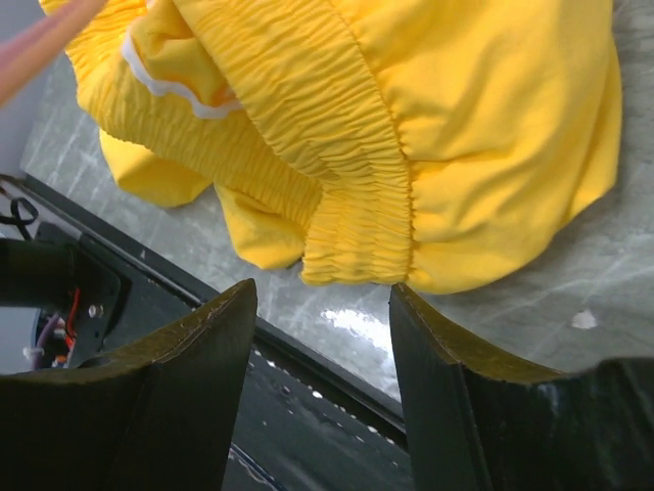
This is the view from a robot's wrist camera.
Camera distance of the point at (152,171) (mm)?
Roughly 292 mm.

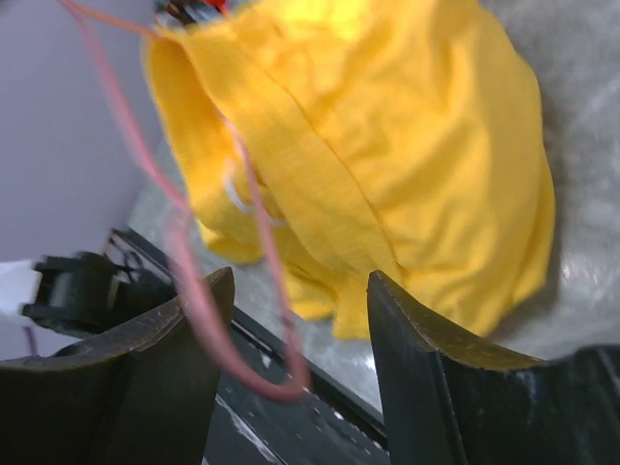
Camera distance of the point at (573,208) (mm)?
Roughly 241 mm.

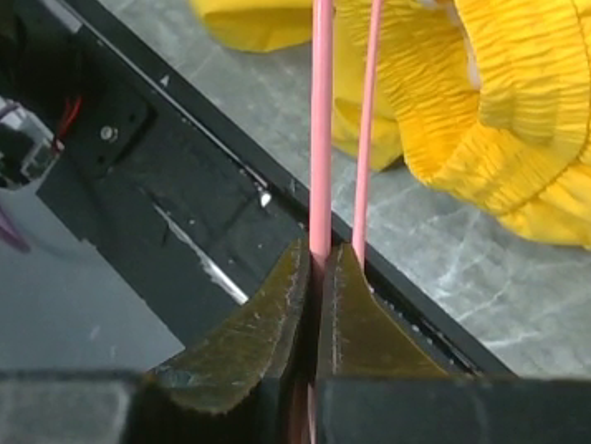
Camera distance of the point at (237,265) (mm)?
Roughly 450 mm.

